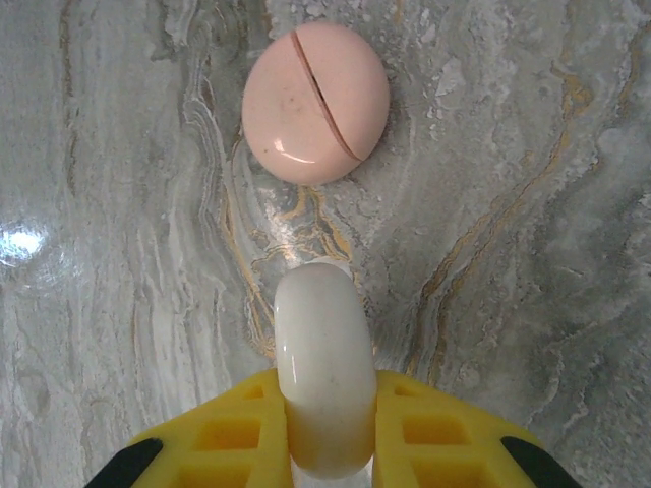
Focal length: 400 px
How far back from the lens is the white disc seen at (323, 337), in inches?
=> 3.0 in.
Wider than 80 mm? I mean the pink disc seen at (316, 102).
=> No.
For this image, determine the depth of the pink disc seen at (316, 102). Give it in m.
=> 0.116 m.
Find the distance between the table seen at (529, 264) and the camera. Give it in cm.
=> 10.9 cm.
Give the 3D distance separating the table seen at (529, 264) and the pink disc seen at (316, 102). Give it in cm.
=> 7.6 cm.
